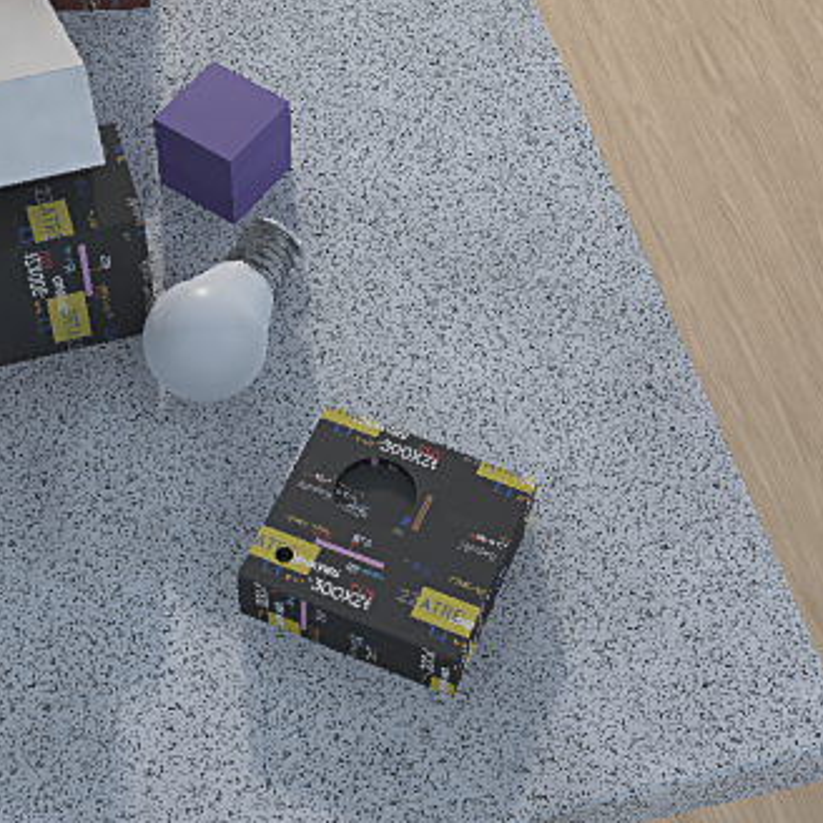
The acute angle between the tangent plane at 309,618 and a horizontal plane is 89 deg.
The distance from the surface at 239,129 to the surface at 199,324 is 4.0 inches.
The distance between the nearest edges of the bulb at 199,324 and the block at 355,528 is 1.3 inches.
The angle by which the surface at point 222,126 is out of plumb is 90 deg.
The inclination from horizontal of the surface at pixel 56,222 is 1 deg.
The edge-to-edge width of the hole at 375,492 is 1.2 inches.
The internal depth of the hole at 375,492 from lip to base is 0.2 inches.
